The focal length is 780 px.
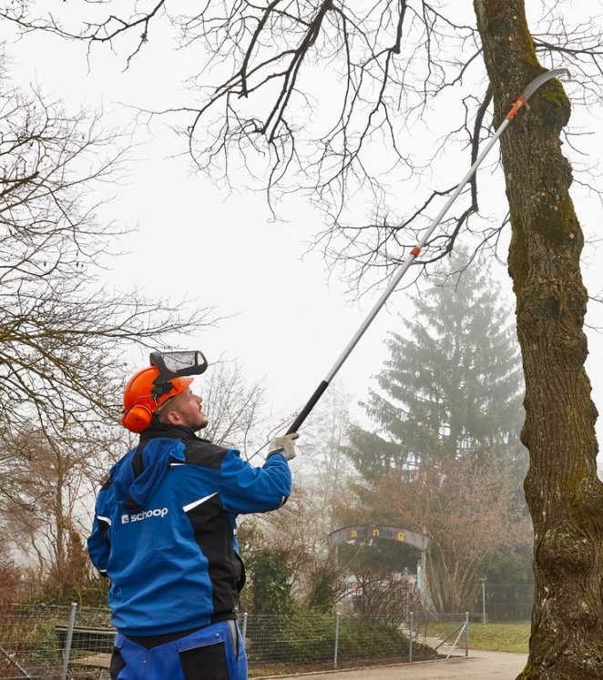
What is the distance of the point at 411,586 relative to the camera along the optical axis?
19359 mm

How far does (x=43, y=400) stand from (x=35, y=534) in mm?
9678

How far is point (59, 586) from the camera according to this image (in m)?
13.7

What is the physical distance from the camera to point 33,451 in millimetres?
10188

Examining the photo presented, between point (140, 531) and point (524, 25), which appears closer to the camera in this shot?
point (140, 531)

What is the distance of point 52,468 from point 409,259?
9.83 meters

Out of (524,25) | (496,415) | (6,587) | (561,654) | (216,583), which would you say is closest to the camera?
(216,583)

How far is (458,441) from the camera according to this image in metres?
35.3

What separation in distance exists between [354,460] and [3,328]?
28.0 meters

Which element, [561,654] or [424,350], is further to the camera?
[424,350]

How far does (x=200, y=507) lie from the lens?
289cm

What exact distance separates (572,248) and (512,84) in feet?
4.44

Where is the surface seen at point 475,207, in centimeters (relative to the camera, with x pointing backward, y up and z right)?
(-1026, 174, 228)

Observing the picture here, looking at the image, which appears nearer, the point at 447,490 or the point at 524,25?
the point at 524,25

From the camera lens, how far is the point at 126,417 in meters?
3.10

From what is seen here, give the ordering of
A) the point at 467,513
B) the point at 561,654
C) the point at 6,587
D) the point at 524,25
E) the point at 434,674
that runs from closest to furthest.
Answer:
the point at 561,654 < the point at 524,25 < the point at 6,587 < the point at 434,674 < the point at 467,513

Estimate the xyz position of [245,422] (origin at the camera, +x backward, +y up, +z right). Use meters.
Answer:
(-22.89, -2.42, -1.63)

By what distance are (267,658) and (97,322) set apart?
785 centimetres

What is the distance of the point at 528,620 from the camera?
1238 inches

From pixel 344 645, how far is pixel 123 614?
14010mm

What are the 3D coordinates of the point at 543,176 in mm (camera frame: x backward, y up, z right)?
(-5336, 1115, 1645)

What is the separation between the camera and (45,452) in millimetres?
10344

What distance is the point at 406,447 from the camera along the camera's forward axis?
35531 mm
